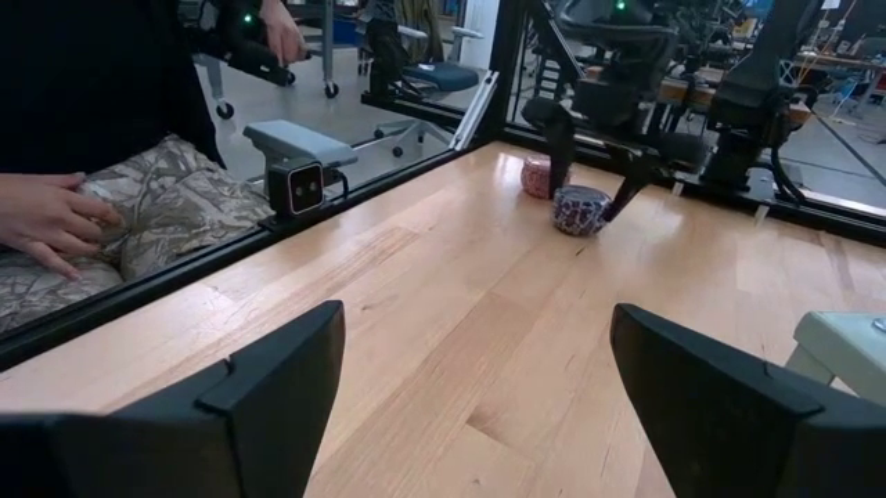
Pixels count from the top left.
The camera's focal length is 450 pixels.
How wide does the hand have to open to take the blue patterned holder at column 583, row 202? Use centimeters. Reply in plain English. -> The width across the blue patterned holder at column 583, row 202 works out to 5.0 cm.
